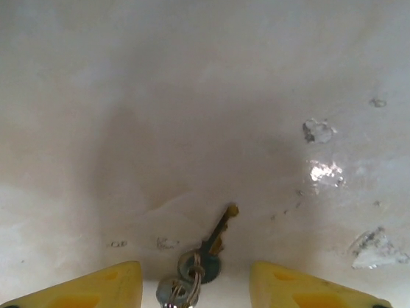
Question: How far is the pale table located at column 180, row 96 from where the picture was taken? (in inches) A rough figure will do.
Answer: 3 inches.

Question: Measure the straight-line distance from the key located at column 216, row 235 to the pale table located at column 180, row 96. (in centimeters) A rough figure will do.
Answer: 4 centimeters.

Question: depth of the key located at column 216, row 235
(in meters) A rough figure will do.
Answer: 0.09 meters.

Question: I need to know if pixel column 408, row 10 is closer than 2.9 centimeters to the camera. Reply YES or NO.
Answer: NO.

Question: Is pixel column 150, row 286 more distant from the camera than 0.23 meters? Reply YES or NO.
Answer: NO.

